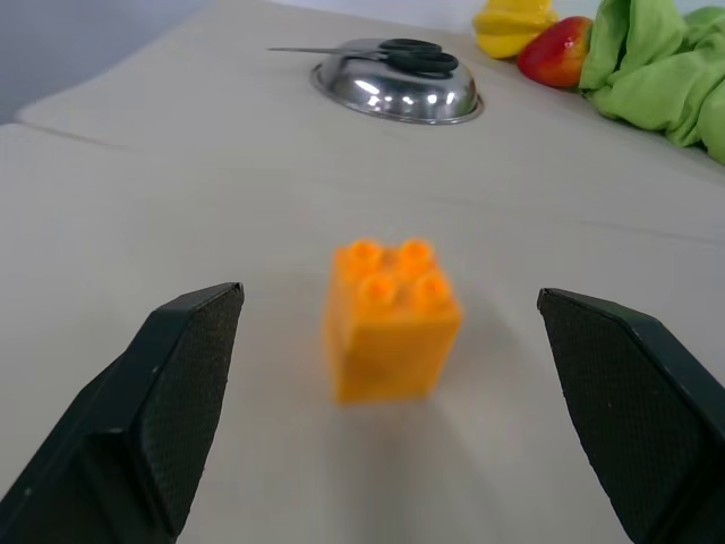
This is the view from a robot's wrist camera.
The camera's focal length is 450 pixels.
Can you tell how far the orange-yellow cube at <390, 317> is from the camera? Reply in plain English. Roughly 12.5 cm.
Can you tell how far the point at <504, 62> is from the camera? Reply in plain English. Roughly 49.7 cm.
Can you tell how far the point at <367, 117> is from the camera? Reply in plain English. Roughly 32.2 cm.
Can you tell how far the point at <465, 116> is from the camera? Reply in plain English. Roughly 34.1 cm.
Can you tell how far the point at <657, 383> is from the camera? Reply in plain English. Roughly 6.5 cm.
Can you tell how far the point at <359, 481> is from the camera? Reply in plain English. Roughly 12.2 cm.
